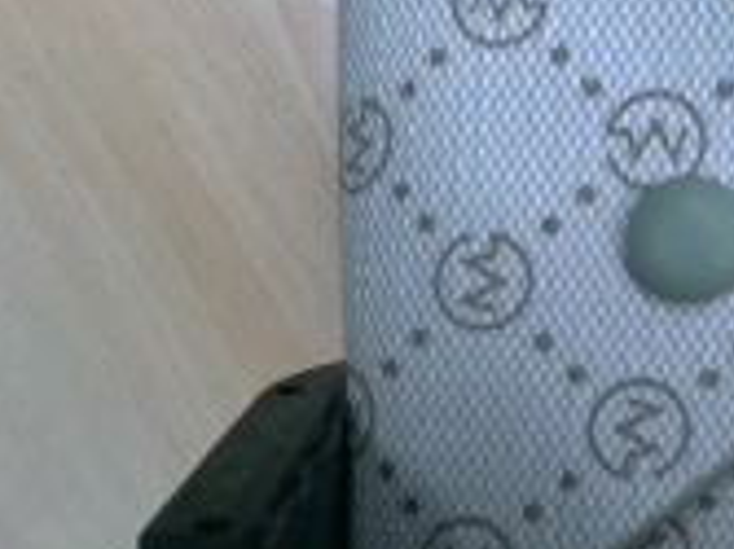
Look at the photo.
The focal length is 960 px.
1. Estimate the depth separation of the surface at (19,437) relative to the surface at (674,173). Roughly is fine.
In this image, the surface at (19,437) is behind the surface at (674,173) by roughly 16 cm.
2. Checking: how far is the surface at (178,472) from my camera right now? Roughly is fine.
The surface at (178,472) is at a depth of 23 cm.
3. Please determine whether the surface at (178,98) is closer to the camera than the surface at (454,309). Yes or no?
No.
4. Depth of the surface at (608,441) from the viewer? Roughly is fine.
The depth of the surface at (608,441) is 8 cm.
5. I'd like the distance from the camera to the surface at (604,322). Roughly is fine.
The estimated depth of the surface at (604,322) from the camera is 8 cm.
